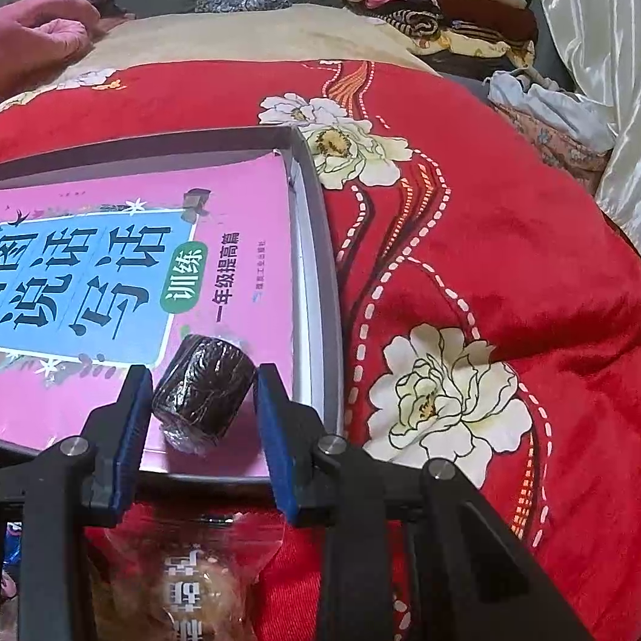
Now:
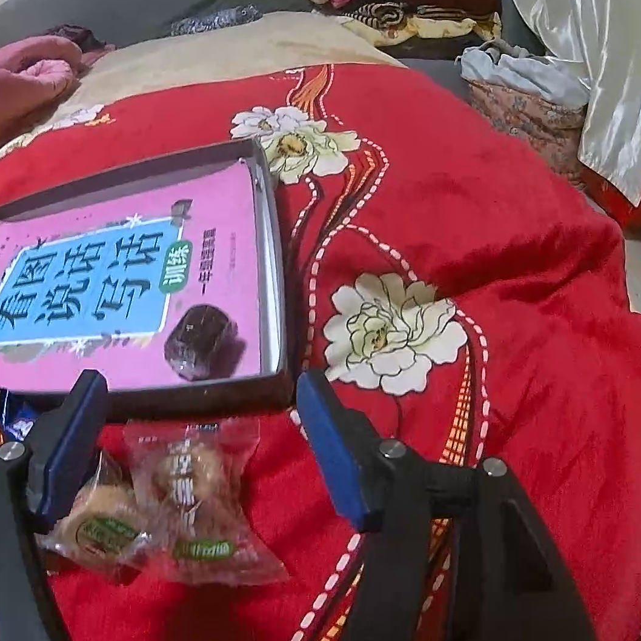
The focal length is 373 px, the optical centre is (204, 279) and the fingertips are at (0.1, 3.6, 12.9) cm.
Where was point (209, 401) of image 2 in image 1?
[221, 492]
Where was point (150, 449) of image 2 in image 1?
[142, 556]
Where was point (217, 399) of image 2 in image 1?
[231, 492]
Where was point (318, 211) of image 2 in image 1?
[372, 232]
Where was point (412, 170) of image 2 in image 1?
[475, 199]
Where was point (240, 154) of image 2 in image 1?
[275, 144]
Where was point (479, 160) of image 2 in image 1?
[543, 200]
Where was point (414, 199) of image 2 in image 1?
[481, 236]
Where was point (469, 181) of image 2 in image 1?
[536, 224]
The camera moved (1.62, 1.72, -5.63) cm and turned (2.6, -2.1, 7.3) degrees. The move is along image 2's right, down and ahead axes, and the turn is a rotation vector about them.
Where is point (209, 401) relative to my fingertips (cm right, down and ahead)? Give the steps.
Same point in image 1: (221, 492)
Lens distortion: too large to triangulate
Depth by eye ≈ 15.5 cm
Right of the camera ≈ 0.2 cm
Down from the camera ≈ 5.3 cm
From the fingertips = (right, down, depth) - fingertips = (0.2, 5.3, 15.5) - (0.1, 3.6, 12.9) = (0.1, 1.7, 2.6) cm
If I closed now, would that point be between the fingertips? no
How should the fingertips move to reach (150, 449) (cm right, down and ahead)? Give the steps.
Same point in image 1: (142, 556)
Lens distortion: too large to triangulate
Depth by eye ≈ 13.7 cm
Right of the camera ≈ -2.2 cm
Down from the camera ≈ 6.8 cm
From the fingertips = (right, down, depth) - fingertips = (-2.2, 6.8, 13.7) - (0.1, 3.6, 12.9) = (-2.3, 3.2, 0.8) cm
If I closed now, would that point be between the fingertips? no
